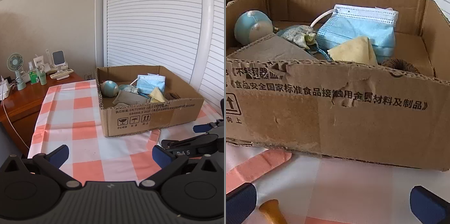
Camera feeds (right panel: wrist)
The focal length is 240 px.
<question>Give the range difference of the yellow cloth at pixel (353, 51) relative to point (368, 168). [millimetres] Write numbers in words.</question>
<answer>forty-three millimetres</answer>
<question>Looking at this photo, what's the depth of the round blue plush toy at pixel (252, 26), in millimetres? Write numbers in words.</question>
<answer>two hundred forty-nine millimetres</answer>
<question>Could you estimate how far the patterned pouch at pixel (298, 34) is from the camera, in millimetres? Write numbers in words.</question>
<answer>two hundred fifty-five millimetres</answer>
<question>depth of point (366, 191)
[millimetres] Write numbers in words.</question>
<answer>one hundred sixty-one millimetres</answer>
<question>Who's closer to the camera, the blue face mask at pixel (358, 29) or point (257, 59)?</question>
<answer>point (257, 59)</answer>
